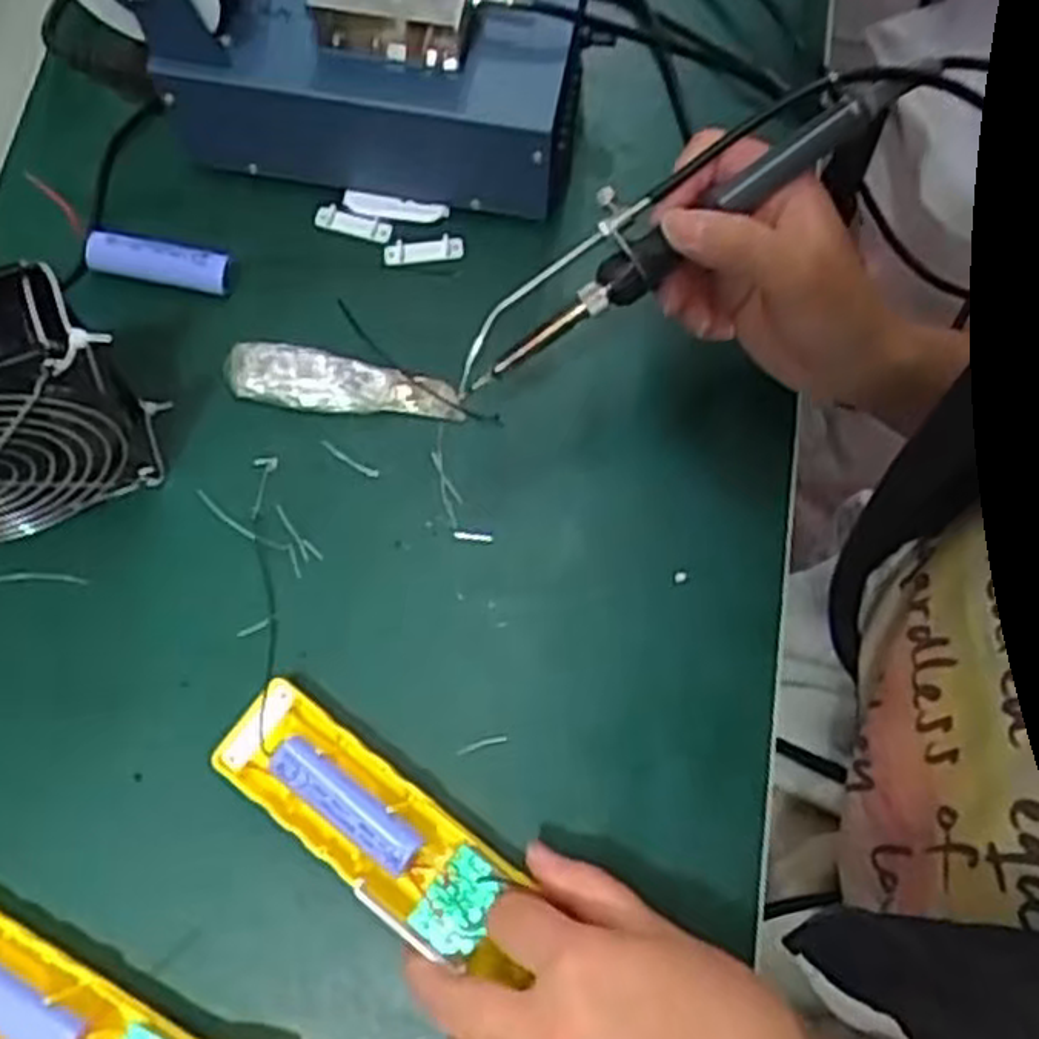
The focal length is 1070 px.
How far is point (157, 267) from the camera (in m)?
0.498
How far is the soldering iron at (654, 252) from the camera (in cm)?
40.7
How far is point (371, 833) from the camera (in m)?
0.394
